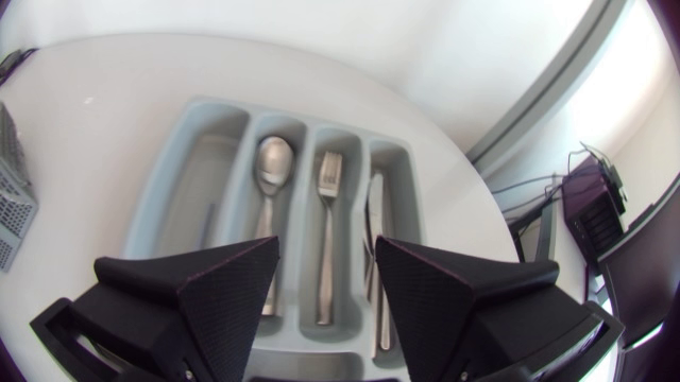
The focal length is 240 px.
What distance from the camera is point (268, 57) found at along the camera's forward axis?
16.96 inches

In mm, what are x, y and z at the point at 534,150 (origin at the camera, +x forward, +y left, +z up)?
(588, -682, 96)

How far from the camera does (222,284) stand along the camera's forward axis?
6.2 cm

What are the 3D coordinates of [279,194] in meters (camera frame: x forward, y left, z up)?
(0.269, 0.057, -0.018)

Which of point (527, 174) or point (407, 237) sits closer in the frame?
point (407, 237)

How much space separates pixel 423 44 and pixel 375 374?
0.60 m

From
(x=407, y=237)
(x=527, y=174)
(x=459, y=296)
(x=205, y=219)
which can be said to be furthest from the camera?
(x=527, y=174)

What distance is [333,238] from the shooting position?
0.26 m

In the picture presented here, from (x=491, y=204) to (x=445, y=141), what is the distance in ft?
0.51

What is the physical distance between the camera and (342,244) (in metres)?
0.25

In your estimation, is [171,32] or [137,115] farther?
[171,32]

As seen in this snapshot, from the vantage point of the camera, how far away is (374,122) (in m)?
0.41

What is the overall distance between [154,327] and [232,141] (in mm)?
275

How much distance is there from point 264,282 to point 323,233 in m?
0.17

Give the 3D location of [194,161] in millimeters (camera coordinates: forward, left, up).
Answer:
(257, 162, 20)

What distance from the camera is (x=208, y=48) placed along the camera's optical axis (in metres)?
0.40

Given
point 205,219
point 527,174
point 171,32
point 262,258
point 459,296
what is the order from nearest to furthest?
point 459,296, point 262,258, point 205,219, point 171,32, point 527,174

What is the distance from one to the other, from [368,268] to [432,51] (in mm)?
505

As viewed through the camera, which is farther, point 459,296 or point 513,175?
point 513,175

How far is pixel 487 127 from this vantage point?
653mm

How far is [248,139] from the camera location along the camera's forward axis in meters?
0.23

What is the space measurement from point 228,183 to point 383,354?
8.42 inches

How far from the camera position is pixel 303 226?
0.774ft
